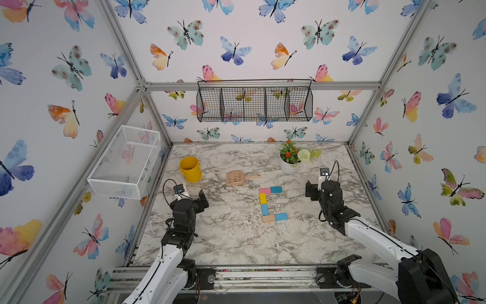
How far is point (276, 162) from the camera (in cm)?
113.1
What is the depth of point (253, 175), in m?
1.078
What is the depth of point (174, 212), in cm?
60.6
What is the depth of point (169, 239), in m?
0.595
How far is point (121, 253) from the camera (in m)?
0.830
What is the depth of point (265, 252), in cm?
82.4
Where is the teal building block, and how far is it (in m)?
(274, 189), 1.010 m
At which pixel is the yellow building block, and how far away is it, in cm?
(263, 199), 97.2 cm
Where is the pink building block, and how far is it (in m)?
(266, 191), 1.006 m
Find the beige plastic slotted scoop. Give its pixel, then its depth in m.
(234, 178), 1.050 m
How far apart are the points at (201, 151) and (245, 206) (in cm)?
47.3
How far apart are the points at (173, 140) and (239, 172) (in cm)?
53.0
